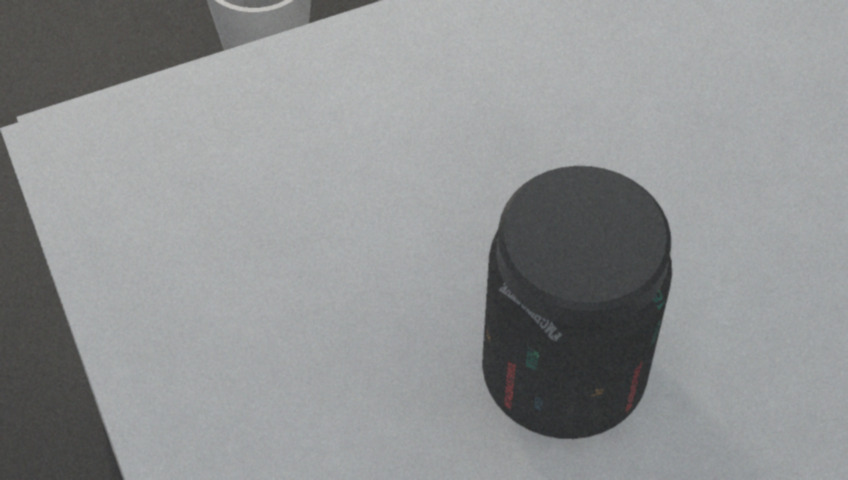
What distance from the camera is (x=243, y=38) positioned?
1.007 metres

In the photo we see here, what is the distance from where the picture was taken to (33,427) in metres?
0.931

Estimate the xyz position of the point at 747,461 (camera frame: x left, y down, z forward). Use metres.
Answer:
(-0.121, 0.083, 0.625)

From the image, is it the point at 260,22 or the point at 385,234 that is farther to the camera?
the point at 260,22

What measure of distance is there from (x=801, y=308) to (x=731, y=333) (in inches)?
1.22

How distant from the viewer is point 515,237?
0.563m

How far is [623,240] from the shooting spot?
562 mm

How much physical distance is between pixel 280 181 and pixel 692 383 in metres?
0.188

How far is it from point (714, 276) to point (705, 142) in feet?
0.219

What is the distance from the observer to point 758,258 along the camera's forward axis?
674mm

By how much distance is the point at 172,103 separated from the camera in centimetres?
71.6

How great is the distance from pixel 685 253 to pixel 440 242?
9.9 cm

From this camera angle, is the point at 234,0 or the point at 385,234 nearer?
the point at 385,234

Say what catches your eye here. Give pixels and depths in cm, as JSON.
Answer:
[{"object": "jar", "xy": [575, 301], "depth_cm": 54.9}]

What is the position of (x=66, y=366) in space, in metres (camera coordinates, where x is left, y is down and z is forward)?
(0.204, 0.072, 0.952)

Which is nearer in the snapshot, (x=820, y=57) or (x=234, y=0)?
(x=820, y=57)

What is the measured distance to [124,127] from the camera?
70.9 cm

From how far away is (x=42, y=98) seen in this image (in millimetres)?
1057
